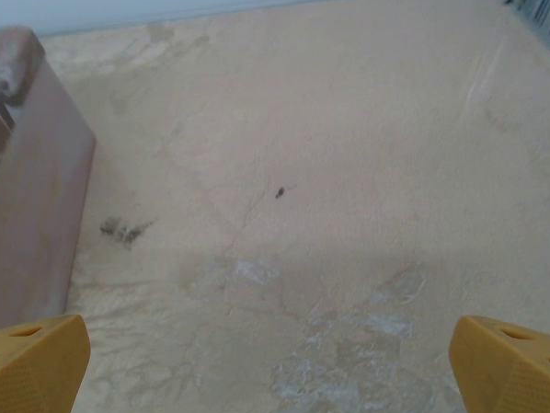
Query: The surface at column 49, row 251 — depth?
Options: 18.4 centimeters | 30.1 centimeters
Result: 18.4 centimeters
Query: What depth does the camera see the surface at column 479, row 281 at?
Options: 30.8 centimeters | 18.1 centimeters
Result: 18.1 centimeters
Query: From where this photo was taken, how far away is the surface at column 461, row 109?
Options: 25.5 centimeters | 16.7 centimeters
Result: 25.5 centimeters
Query: Work out how far the surface at column 491, row 384 is from the camera's viewpoint.
Options: 0.9 centimeters | 8.0 centimeters | 1.9 centimeters | 3.9 centimeters
Result: 8.0 centimeters
